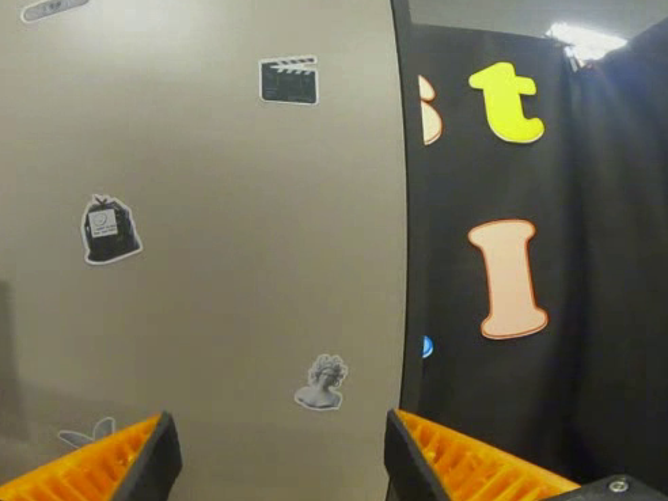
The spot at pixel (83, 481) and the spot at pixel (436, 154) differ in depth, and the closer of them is the spot at pixel (83, 481).
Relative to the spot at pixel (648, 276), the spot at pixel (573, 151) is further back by 25 cm.
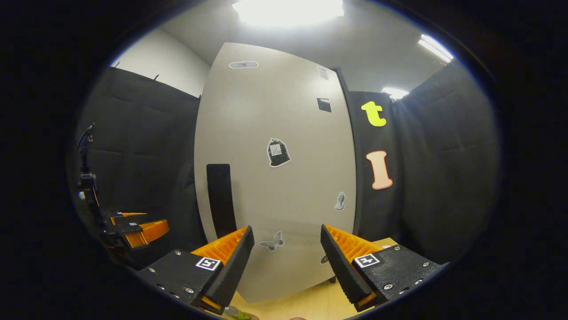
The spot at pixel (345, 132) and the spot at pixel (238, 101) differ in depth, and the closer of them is the spot at pixel (238, 101).
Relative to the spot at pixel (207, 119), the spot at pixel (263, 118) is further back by 4 cm.
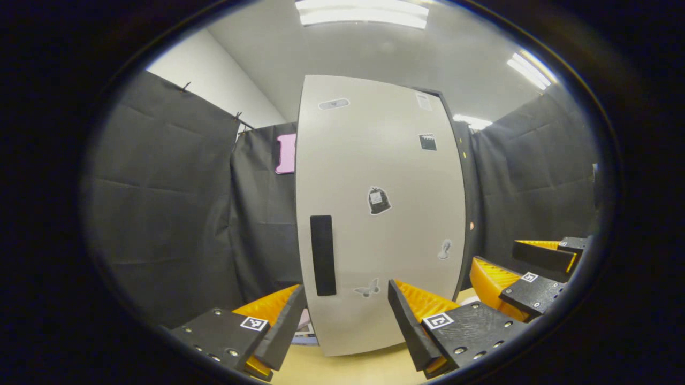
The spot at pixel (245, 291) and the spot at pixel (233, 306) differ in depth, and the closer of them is the spot at pixel (233, 306).
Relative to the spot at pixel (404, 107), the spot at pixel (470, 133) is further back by 87 cm.
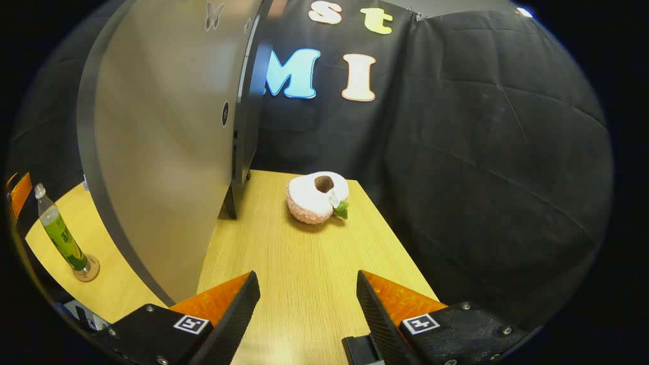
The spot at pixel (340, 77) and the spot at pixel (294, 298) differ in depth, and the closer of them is the spot at pixel (294, 298).
